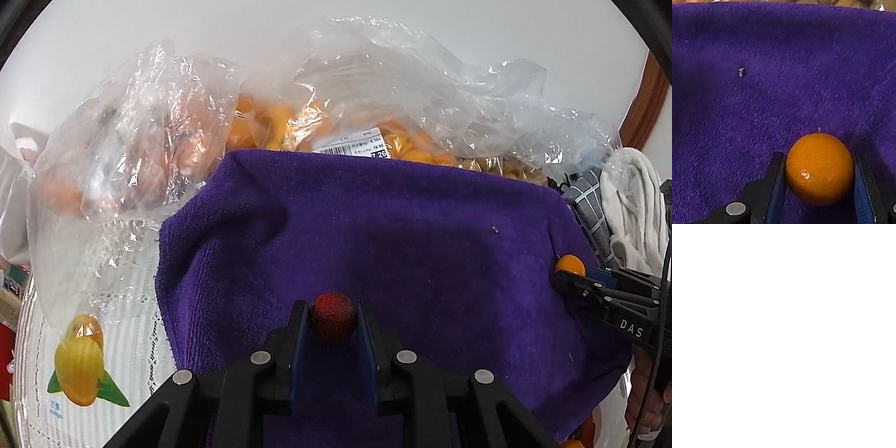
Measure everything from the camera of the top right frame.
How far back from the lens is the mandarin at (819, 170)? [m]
0.103 m.
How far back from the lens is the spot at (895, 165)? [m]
0.104 m.
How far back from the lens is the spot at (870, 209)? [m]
0.077 m.
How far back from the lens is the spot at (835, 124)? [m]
0.142 m.
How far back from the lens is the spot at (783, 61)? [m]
0.168 m.
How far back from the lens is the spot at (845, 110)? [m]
0.144 m.
